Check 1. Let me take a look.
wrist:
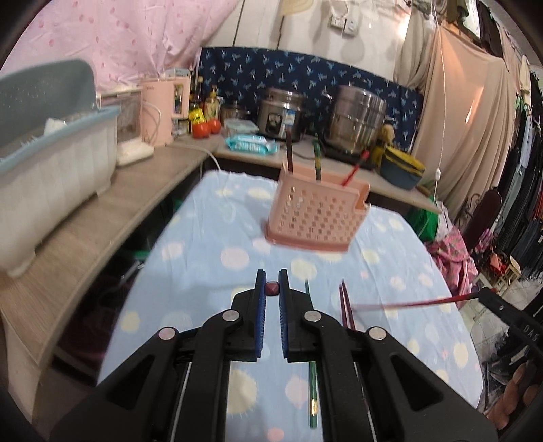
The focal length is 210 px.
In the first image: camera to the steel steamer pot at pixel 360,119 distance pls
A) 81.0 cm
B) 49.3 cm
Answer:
A)
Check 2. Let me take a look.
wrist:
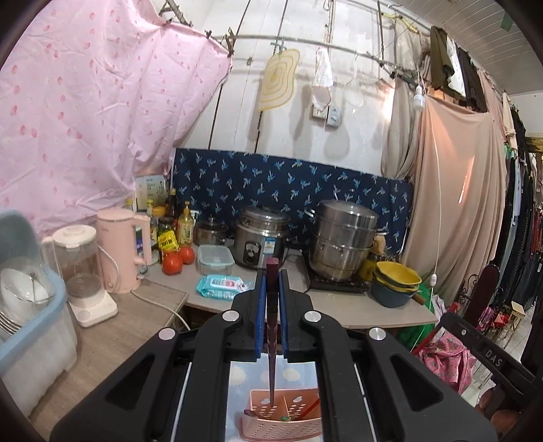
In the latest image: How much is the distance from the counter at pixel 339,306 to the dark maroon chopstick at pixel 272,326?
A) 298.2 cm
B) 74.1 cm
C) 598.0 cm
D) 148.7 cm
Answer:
B)
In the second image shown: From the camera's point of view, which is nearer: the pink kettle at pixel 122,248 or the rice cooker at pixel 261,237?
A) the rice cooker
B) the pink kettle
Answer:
B)
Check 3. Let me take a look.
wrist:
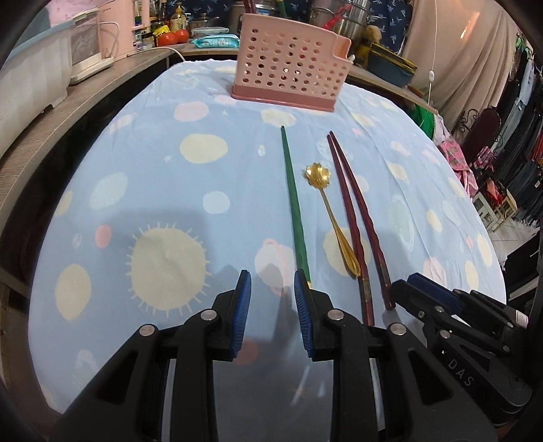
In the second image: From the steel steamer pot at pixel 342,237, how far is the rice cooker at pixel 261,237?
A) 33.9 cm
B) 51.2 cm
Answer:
A)
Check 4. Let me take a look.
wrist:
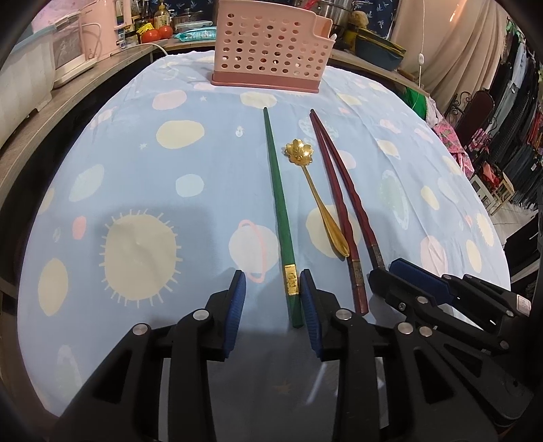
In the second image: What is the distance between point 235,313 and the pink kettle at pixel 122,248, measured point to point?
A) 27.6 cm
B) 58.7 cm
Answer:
B)
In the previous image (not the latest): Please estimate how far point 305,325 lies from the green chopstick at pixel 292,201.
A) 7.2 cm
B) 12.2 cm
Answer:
B)
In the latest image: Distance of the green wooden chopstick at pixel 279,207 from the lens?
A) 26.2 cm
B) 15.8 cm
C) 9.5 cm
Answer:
B)
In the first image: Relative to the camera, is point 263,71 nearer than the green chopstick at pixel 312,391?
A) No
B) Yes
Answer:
A)
